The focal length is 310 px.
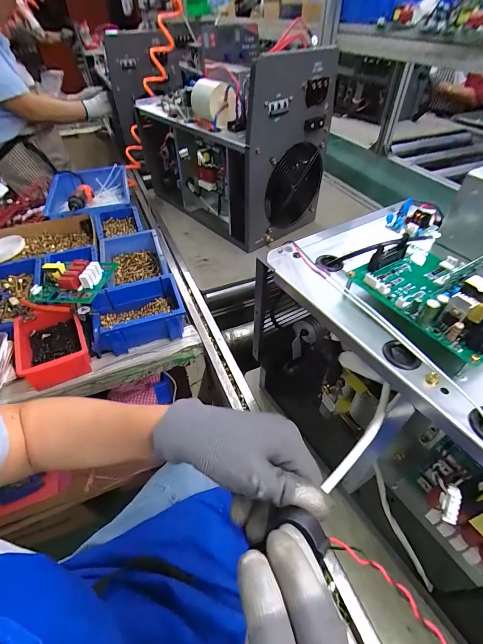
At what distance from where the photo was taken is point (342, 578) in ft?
1.154

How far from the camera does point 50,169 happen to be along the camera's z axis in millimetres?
1214

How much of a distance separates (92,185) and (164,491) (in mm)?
908

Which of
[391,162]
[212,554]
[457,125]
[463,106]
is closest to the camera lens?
[212,554]

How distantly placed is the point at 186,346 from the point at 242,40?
1264 mm

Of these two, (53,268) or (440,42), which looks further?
(440,42)

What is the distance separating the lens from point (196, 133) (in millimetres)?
743

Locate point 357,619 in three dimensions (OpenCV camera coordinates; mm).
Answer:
(121, 312, 328)

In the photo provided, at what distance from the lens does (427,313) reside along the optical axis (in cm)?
24.5

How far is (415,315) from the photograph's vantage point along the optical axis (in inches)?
10.14

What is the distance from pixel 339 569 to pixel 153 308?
0.474 meters

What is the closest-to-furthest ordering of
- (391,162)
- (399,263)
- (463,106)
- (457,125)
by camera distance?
(399,263) < (391,162) < (457,125) < (463,106)

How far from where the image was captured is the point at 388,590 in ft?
1.132

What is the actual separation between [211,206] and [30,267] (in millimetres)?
549

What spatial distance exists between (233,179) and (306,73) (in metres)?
0.247

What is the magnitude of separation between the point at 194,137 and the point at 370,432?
0.765 meters

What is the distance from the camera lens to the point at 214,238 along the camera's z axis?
0.853 metres

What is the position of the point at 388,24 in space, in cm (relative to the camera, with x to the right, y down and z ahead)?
(36.5, -73.7, 77.7)

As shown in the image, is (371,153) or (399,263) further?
(371,153)

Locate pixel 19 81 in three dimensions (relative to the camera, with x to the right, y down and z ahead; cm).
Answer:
(-76.4, -83.1, 108.1)

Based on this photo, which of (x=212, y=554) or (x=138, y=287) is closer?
(x=212, y=554)

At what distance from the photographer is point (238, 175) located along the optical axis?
2.349ft

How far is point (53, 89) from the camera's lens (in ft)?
5.622
